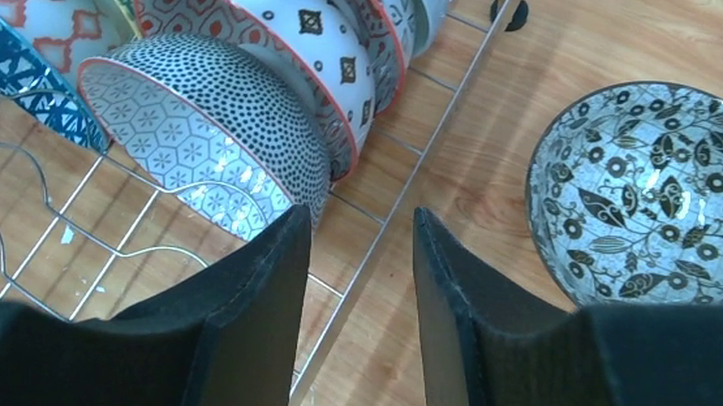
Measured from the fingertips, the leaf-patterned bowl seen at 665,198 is 19.0 cm away.
